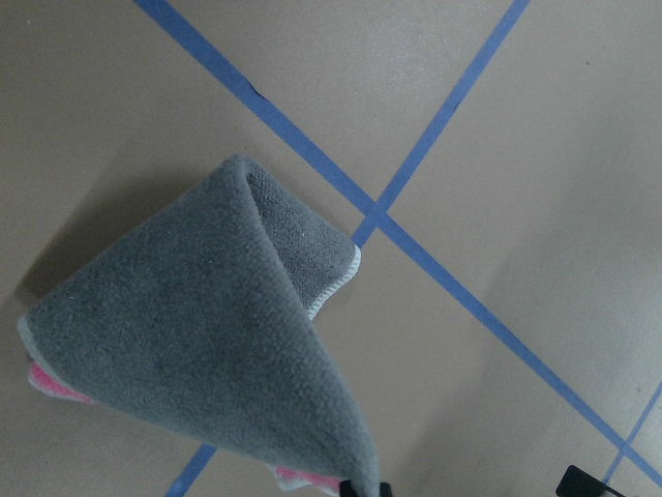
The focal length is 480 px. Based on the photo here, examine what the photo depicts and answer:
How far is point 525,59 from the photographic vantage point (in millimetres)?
312

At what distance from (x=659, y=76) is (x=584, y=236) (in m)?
0.142

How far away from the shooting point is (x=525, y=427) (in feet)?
1.285

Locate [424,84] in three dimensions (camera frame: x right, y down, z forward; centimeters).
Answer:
(5.5, -9.7, 28.1)

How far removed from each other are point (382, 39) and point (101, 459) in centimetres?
26.1

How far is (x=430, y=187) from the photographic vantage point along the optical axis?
0.298m

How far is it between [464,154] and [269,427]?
8.39 inches

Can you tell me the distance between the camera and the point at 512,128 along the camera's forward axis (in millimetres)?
319

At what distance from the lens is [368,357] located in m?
0.302

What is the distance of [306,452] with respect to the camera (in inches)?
6.31

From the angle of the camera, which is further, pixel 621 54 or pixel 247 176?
pixel 621 54

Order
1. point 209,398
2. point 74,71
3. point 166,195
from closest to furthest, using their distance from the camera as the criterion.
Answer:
point 209,398 < point 74,71 < point 166,195

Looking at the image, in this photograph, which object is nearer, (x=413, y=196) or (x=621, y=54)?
(x=413, y=196)

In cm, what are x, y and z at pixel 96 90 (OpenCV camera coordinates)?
(-10.0, -6.9, 20.6)

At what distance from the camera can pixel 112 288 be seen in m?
0.196

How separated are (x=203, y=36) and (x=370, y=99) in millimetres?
94

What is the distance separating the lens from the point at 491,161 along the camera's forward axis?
316mm

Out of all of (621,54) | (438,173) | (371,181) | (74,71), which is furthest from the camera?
(621,54)

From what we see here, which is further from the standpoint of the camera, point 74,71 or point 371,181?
point 371,181

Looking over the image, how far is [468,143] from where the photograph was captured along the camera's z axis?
0.304 meters

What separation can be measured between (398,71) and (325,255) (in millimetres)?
113

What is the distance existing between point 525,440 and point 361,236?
0.246 m

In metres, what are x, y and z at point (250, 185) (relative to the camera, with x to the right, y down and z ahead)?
(-0.038, -0.031, 0.227)
